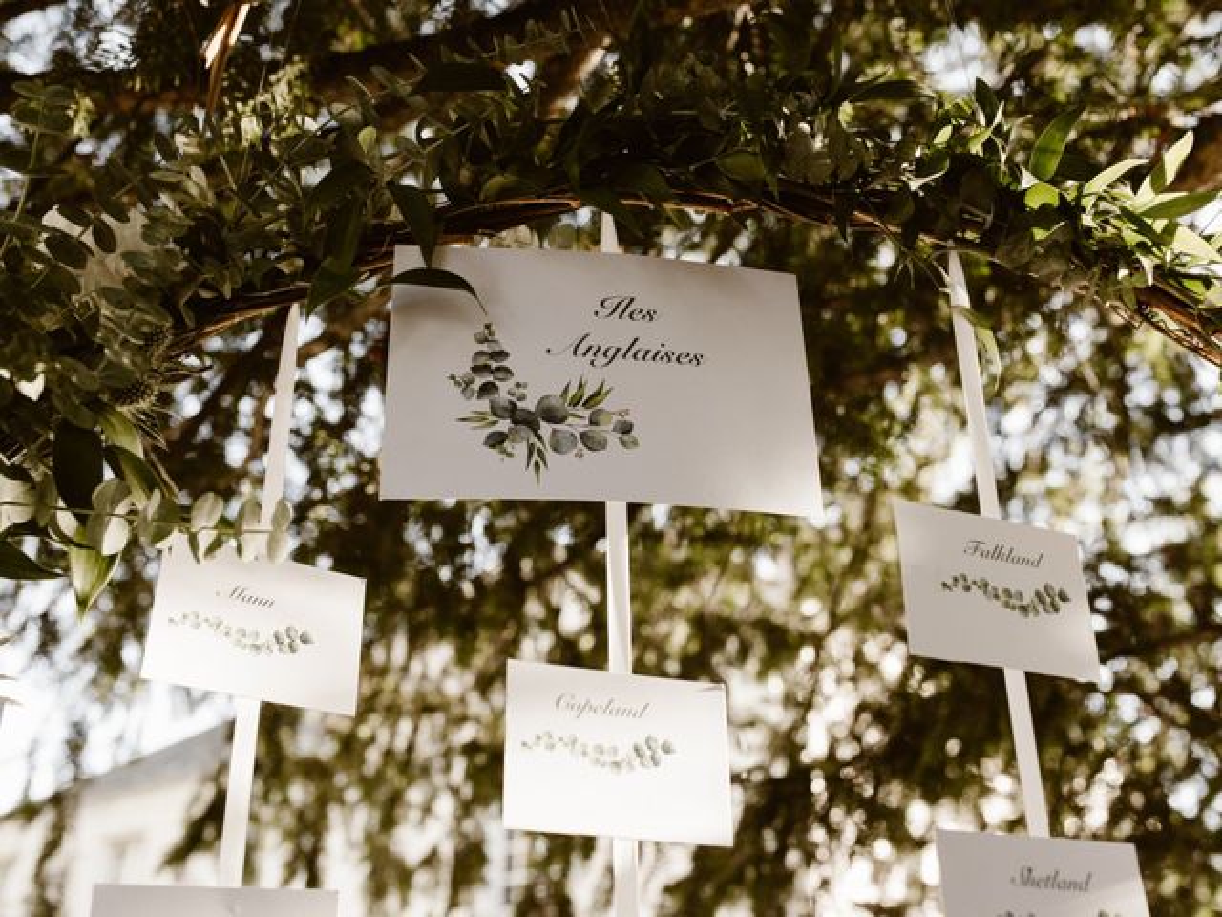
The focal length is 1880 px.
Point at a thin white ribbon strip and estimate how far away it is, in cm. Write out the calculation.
Pixel: (993, 512)
Opposite edges: (953, 249), (1039, 833)
Apparent size = √((1039 - 953)² + (833 - 249)²) = 590 px
Actual size ≈ 43.3 cm
Distance from the camera = focal length × actual size / apparent size = 1880 × 43.3 / 590 = 138.0 cm
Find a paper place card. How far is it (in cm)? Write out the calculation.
Pixel: (600, 383)
Opposite edges: (390, 371), (810, 398)
Apparent size = √((810 - 390)² + (398 - 371)²) = 421 px
Actual size ≈ 29.1 cm
Distance from the camera = focal length × actual size / apparent size = 1880 × 29.1 / 421 = 129.9 cm
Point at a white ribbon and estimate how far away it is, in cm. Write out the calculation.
Pixel: (619, 650)
Opposite edges: (608, 214), (625, 914)
Apparent size = √((625 - 608)² + (914 - 214)²) = 700 px
Actual size ≈ 48.4 cm
Distance from the camera = focal length × actual size / apparent size = 1880 × 48.4 / 700 = 130.0 cm
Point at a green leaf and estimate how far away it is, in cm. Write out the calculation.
Pixel: (77, 465)
Opposite edges: (73, 425), (79, 509)
Apparent size = √((79 - 73)² + (509 - 425)²) = 84 px
Actual size ≈ 5.1 cm
Distance from the camera = focal length × actual size / apparent size = 1880 × 5.1 / 84 = 114.1 cm
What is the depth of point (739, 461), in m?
1.31
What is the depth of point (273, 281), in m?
1.26
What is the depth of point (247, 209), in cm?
123.4
